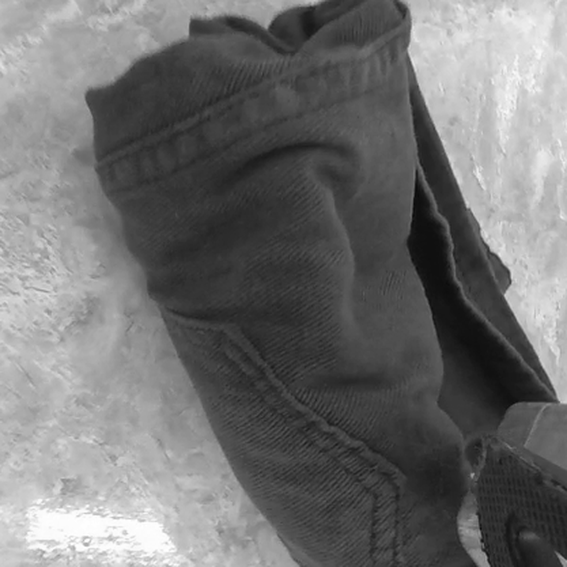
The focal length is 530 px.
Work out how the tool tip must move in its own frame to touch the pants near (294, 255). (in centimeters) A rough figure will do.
right by 2 centimetres, up by 1 centimetre, forward by 6 centimetres
